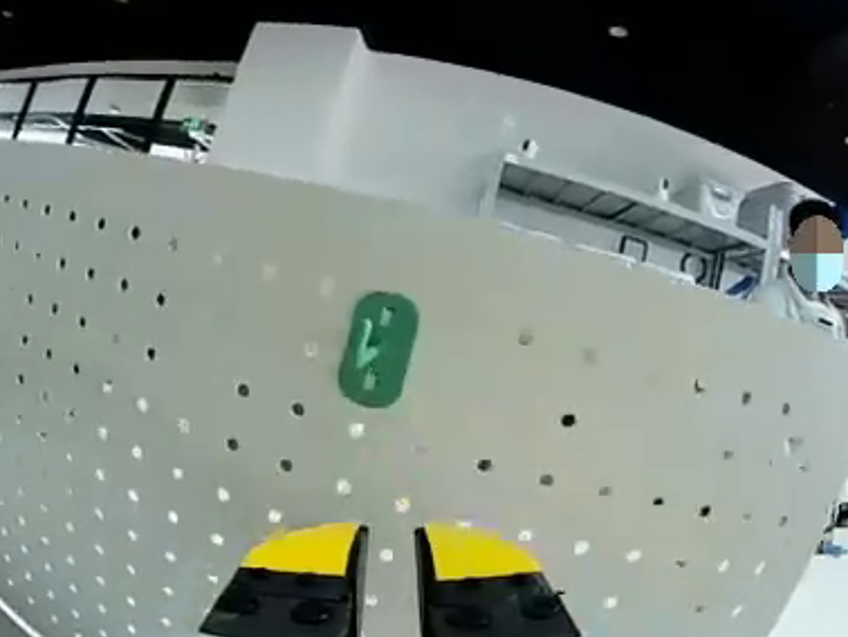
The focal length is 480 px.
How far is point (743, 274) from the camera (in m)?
2.339
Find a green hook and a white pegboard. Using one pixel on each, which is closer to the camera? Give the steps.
Green hook: at (380, 348), depth ≈ 17.9 cm
White pegboard: at (88, 402), depth ≈ 20.9 cm
Compare the depths: 17.9 < 20.9
Answer: green hook
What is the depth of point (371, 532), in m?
0.181
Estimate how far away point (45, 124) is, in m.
3.867
